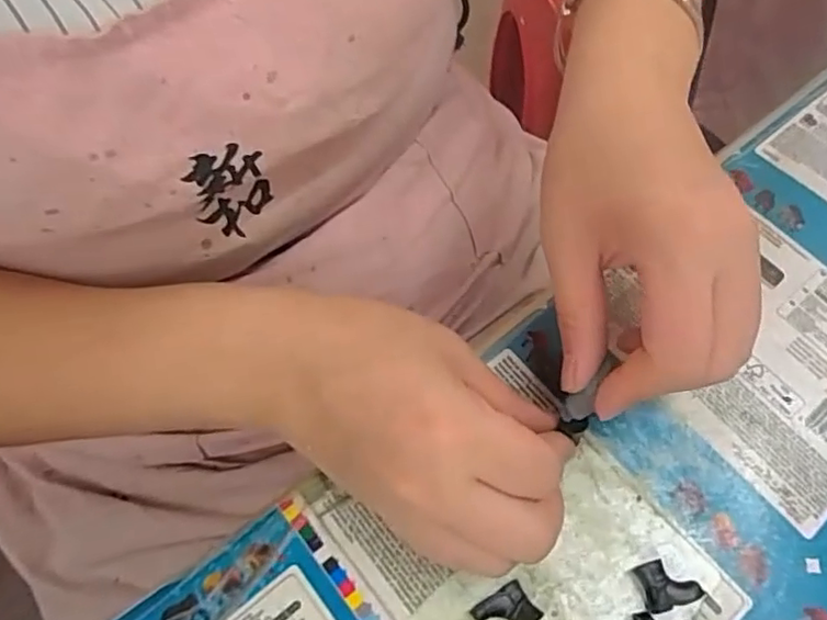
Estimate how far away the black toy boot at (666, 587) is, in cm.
23.7
